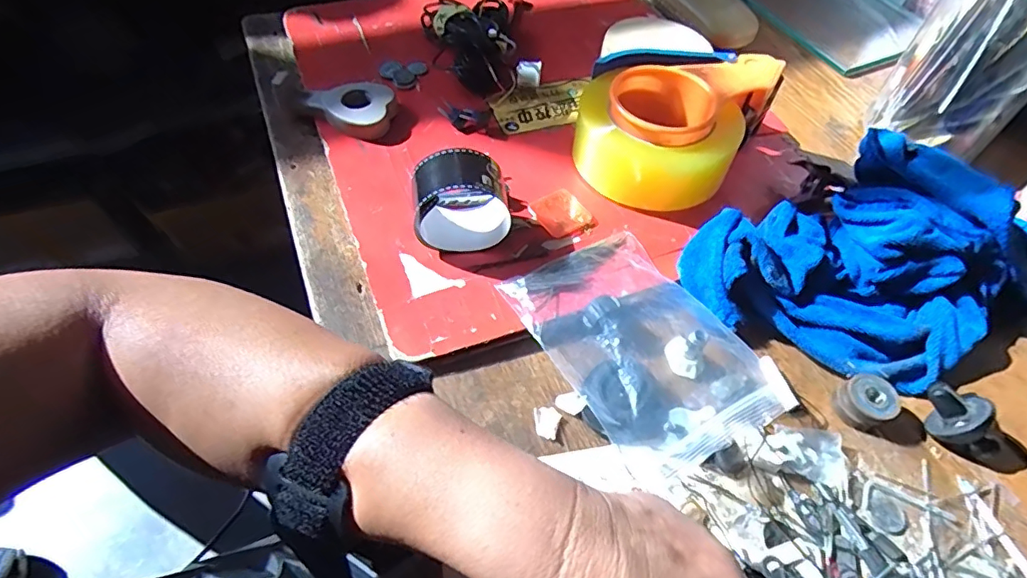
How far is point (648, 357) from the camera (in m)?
0.327
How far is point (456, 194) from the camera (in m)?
0.337
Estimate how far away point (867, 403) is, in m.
0.319
